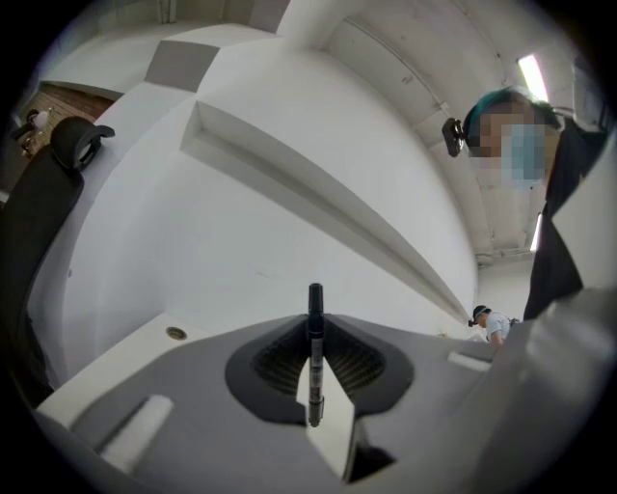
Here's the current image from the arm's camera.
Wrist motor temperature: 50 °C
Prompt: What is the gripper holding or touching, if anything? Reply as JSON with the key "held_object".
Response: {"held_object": "pen or marker"}

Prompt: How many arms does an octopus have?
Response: An octopus has eight arms.

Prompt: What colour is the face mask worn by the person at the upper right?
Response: The face mask is light blue.

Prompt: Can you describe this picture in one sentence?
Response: A fisheye view from a gripper shows its dark jaws in front of a white surface, with a person in a face mask at the upper right and another person farther back.

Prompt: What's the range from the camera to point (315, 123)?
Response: About 54.6 cm.

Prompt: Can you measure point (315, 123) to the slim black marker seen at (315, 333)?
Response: About 76.8 cm.

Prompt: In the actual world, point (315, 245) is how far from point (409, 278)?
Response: About 81.3 cm.

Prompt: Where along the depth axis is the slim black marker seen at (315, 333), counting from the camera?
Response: About 10.0 cm.

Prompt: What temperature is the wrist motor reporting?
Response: 50 °C

